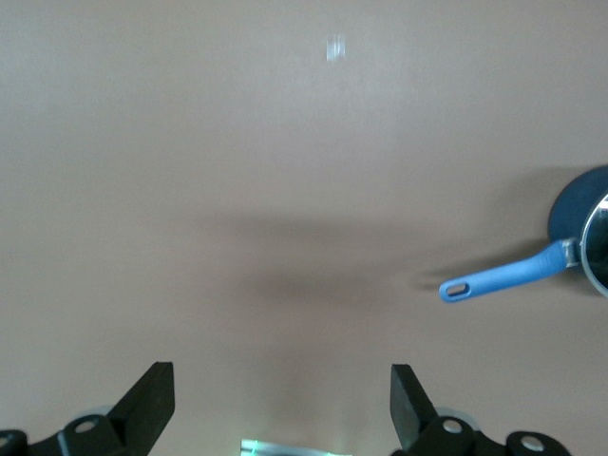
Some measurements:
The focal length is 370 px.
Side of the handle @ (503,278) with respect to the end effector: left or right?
My answer: right.
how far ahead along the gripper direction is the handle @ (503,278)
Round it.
Around 26 cm to go.
